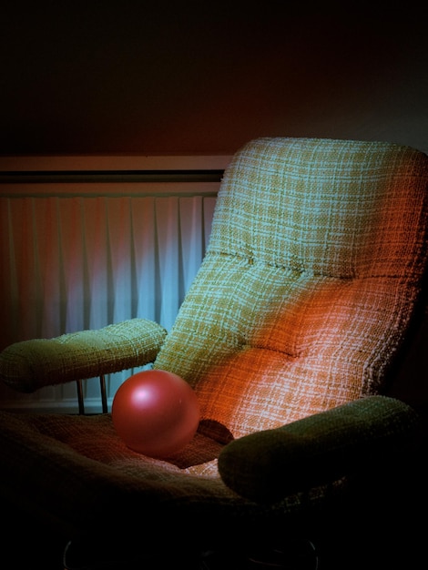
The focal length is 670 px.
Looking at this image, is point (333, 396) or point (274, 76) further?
point (274, 76)

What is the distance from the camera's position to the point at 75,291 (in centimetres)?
211

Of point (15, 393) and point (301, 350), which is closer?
point (301, 350)

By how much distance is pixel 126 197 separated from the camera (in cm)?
205

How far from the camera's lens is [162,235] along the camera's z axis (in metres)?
2.09

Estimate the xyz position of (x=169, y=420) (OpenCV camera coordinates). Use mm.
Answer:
(-88, 269, 1326)

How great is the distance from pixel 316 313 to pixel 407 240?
0.83 feet

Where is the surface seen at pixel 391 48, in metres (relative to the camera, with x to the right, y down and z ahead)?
(0.51, -0.68, 1.93)

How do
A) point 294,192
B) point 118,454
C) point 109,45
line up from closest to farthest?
point 118,454
point 294,192
point 109,45

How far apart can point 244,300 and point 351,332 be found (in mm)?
311

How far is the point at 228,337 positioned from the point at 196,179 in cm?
63

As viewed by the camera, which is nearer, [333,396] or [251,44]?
[333,396]

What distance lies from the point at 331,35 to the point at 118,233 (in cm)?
86

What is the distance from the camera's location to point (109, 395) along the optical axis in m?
2.18

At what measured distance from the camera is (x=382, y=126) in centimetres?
206

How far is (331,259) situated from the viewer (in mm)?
1500

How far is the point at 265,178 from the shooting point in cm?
162

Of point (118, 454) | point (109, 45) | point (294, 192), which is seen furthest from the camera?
point (109, 45)

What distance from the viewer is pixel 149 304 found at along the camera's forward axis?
2125 millimetres

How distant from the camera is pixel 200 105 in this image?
6.72 ft

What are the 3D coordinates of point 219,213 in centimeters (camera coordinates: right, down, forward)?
(1, -18, 168)

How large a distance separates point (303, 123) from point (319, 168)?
1.89 feet

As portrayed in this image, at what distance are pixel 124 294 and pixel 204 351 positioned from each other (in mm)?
603
